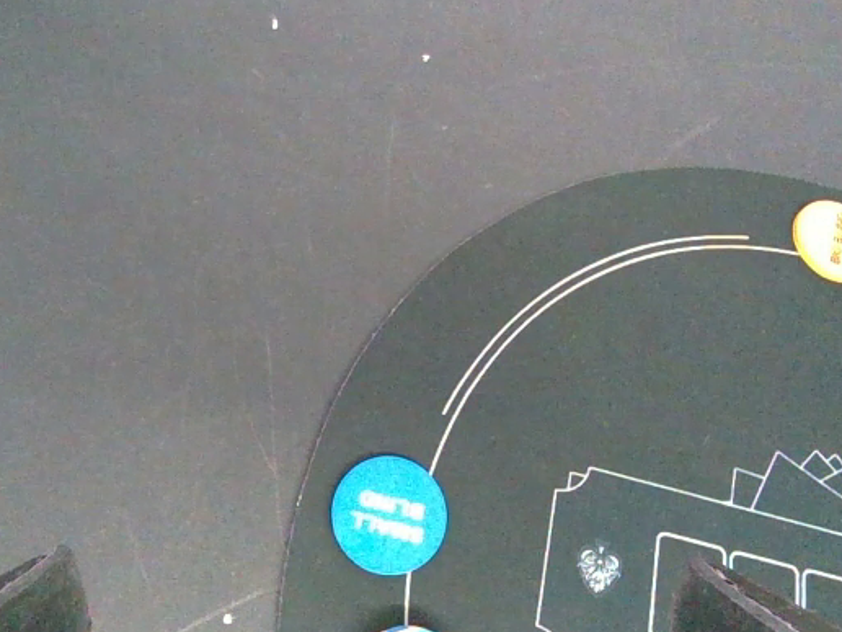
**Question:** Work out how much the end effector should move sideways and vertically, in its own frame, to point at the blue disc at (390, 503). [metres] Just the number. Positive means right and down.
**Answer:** 0.003, 0.093

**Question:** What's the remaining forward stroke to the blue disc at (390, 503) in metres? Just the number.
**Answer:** 0.145

